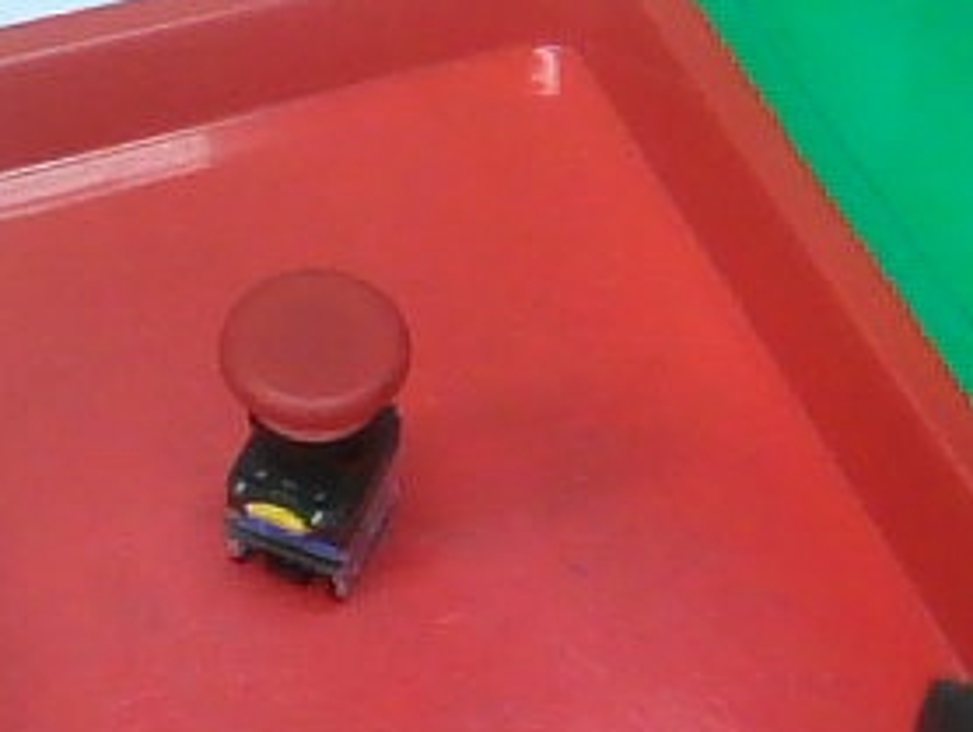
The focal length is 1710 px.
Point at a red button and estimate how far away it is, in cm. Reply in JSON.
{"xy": [316, 351], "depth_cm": 33.9}
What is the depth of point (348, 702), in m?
0.378
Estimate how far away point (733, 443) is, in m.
0.427
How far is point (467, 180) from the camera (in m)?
0.471
